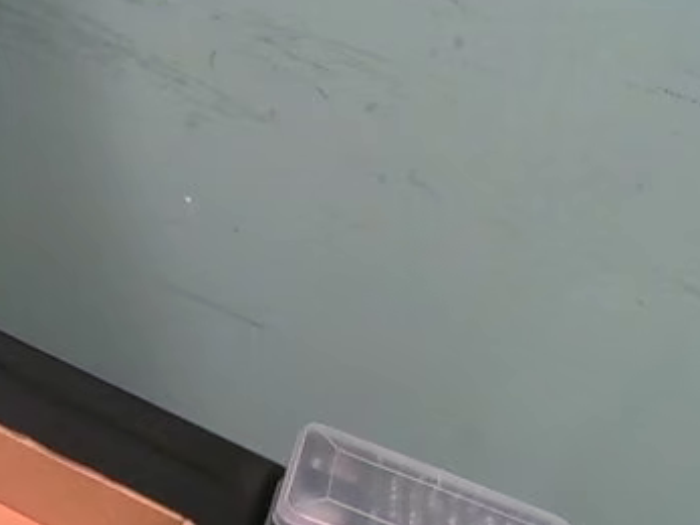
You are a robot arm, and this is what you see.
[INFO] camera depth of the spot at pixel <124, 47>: 700 millimeters
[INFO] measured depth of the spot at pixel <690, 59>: 618 millimeters
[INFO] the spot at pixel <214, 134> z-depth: 704 millimeters
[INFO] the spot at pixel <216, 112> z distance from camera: 698 millimeters
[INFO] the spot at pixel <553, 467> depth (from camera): 724 millimeters
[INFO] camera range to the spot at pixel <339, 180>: 693 millimeters
